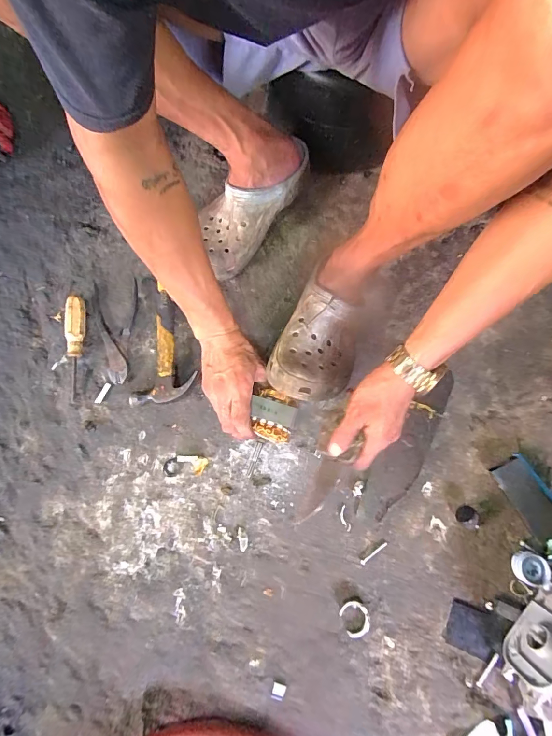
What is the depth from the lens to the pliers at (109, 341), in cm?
58.7
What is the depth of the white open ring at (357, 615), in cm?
46.0
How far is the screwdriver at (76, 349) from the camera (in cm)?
56.5
